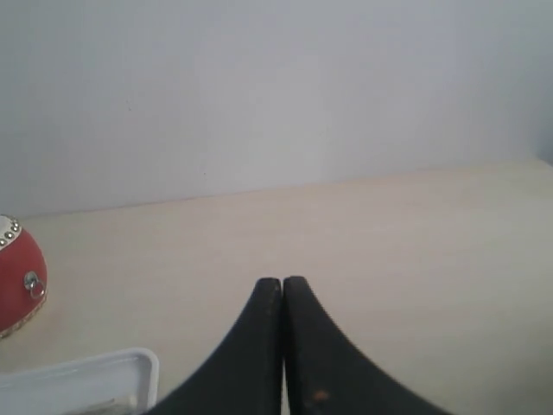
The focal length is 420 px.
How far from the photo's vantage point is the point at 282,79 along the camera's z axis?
24.94 inches

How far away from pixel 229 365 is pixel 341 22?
59.9 centimetres

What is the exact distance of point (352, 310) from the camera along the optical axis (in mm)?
423

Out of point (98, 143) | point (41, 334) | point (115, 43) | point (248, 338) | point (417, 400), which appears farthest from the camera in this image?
point (98, 143)

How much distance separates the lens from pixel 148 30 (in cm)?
59.5

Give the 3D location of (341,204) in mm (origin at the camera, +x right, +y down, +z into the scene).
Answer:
(99, 20, 636)

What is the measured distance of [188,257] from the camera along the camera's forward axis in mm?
547

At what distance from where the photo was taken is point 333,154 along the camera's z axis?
0.692 meters

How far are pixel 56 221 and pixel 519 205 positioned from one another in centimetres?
69.1

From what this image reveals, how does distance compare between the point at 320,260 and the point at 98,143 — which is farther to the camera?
the point at 98,143

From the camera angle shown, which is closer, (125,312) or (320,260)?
(125,312)

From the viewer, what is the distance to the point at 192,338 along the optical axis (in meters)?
0.411

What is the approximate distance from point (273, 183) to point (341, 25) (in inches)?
10.39

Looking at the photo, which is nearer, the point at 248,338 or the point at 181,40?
the point at 248,338

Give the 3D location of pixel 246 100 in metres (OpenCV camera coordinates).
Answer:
(-0.043, -0.137, 0.645)

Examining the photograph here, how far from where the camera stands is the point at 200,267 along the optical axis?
52.3cm

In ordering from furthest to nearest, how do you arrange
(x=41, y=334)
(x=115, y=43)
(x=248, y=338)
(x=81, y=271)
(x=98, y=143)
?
(x=98, y=143) > (x=115, y=43) > (x=81, y=271) > (x=41, y=334) > (x=248, y=338)

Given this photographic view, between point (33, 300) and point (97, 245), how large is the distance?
0.150 metres

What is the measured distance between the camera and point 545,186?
622 millimetres

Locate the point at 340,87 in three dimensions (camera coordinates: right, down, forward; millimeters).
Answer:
(99, -156, 643)

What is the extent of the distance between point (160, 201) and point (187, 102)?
17.8 centimetres

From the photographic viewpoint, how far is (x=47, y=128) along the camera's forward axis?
2.136ft

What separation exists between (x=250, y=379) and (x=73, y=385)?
1.225ft
